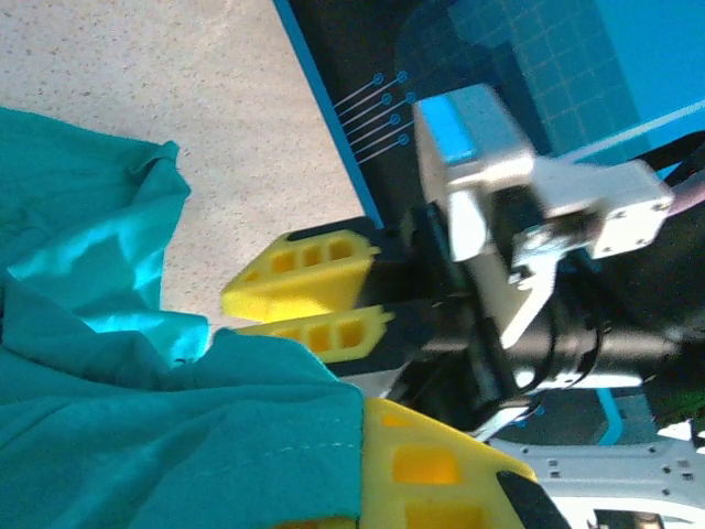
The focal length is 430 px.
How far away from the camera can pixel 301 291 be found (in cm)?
17.5

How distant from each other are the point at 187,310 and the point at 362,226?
0.27 m

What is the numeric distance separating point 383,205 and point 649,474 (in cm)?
53.0

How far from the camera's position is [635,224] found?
115 millimetres

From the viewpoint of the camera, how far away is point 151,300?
14.05 inches

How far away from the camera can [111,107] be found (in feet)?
1.29

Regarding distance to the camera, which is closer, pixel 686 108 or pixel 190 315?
pixel 190 315

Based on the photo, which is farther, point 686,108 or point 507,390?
point 686,108

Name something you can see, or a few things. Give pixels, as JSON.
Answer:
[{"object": "t-shirt", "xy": [166, 441]}]

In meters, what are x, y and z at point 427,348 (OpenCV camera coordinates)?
(0.026, 0.029, 0.146)

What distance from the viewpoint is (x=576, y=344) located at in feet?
0.59

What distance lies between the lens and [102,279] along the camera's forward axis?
313 mm

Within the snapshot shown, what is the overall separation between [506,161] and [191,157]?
0.41 meters

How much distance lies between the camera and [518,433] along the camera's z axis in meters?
0.75

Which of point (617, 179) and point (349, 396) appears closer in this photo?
point (349, 396)

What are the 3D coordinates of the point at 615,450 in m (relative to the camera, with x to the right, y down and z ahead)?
(0.249, 0.176, 0.401)

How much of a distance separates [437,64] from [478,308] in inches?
24.03

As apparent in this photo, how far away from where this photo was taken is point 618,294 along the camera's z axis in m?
0.17
